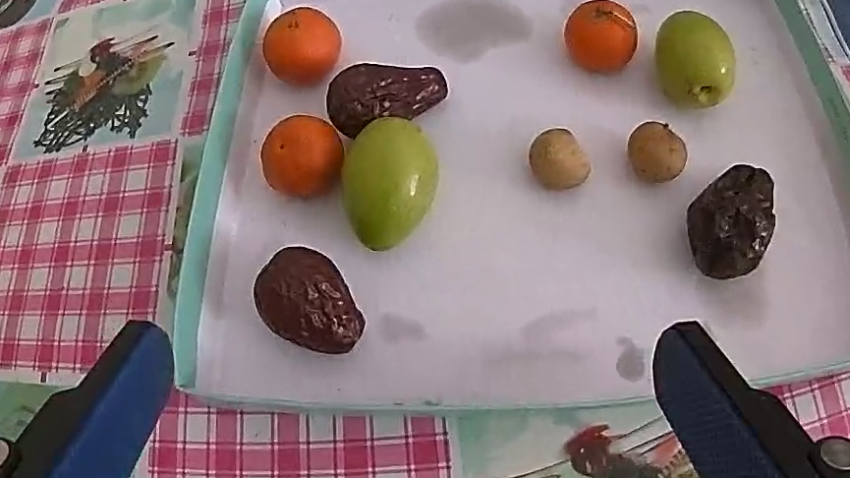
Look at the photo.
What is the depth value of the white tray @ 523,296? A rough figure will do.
approx. 0.23 m
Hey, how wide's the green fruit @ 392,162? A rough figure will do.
approx. 0.04 m
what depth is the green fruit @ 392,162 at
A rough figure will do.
approx. 0.23 m
